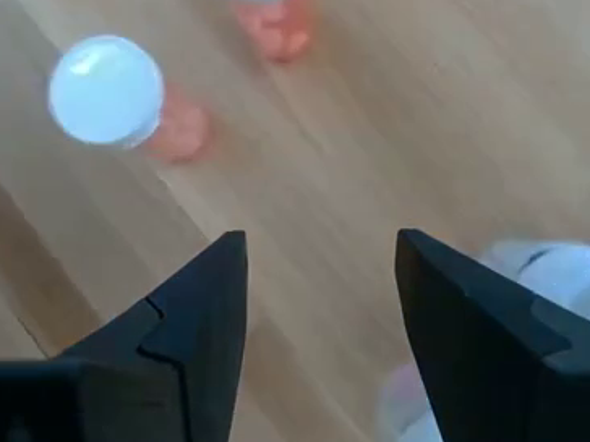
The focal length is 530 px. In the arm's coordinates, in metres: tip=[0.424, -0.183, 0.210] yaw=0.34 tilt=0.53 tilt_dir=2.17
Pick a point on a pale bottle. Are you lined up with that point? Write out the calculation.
Pale bottle: pixel (587, 293)
Going straight down, the gripper lands at: (342, 248)
Offset right in the image ≈ 0.052 m
Offset up in the image ≈ -0.009 m
Image right, in the arm's axes = (cos(yaw), sin(yaw)) = (cos(0.34), sin(0.34)) = (0.943, 0.333)
Image up, in the arm's axes = (-sin(yaw), cos(yaw)) = (-0.333, 0.943)
Move = offset right * image right + offset up * image up = 0.052 * (0.943, 0.333) + (-0.009) * (-0.333, 0.943) = (0.052, 0.009) m
New position = tip + move = (0.424, -0.183) + (0.052, 0.009) = (0.476, -0.174) m
Distance to move = sqrt(0.052^2 + 0.009^2) = 0.053 m
Lined up (within 0.02 m)? 0.053 >= 0.02, so no
